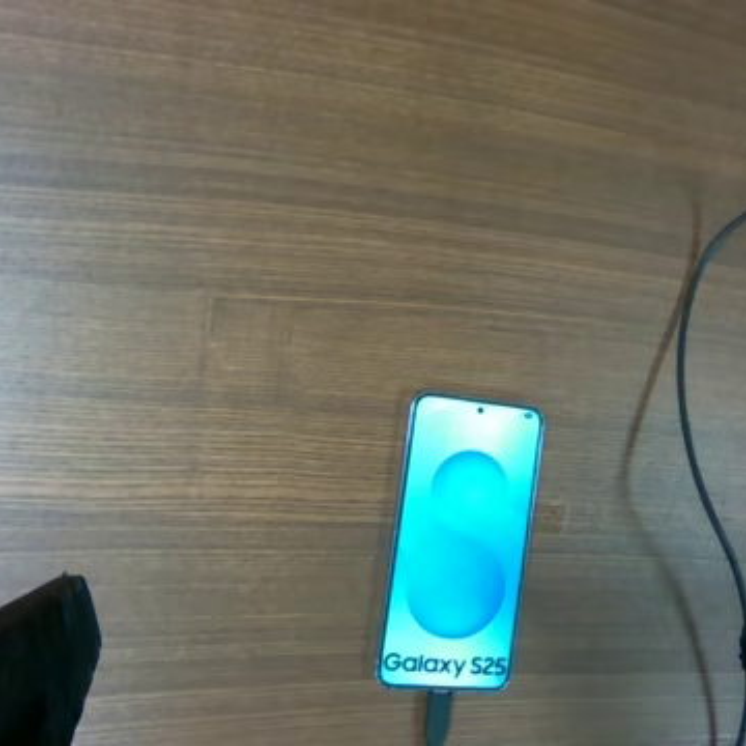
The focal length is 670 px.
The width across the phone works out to 6.8 centimeters.
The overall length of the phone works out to 14.5 centimeters.
